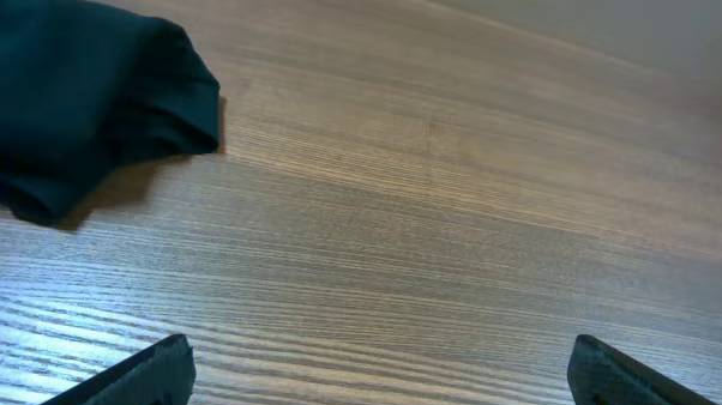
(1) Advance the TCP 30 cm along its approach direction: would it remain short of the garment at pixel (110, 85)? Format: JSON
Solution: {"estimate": false}
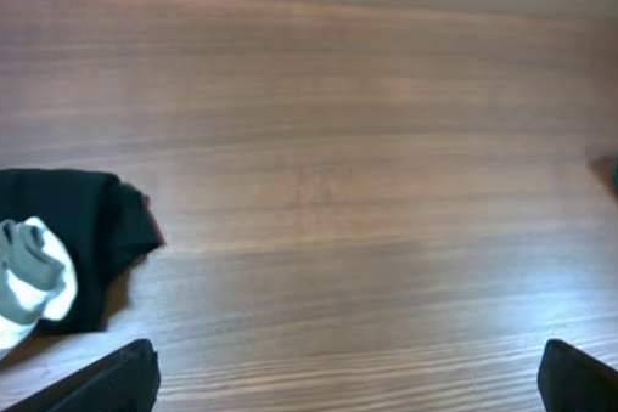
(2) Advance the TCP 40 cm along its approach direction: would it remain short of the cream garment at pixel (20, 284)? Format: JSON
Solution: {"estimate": false}
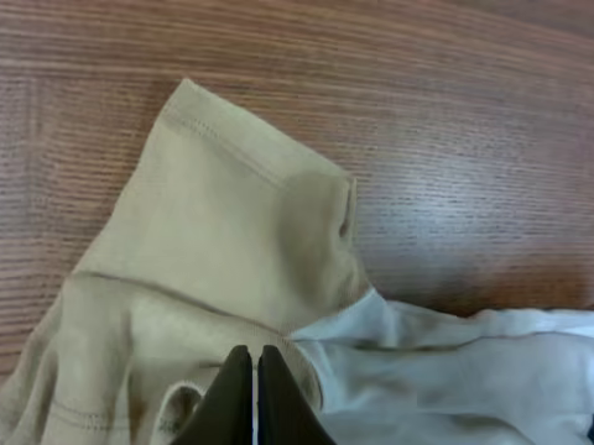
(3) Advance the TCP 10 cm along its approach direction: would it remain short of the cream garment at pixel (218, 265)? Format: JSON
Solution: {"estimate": false}
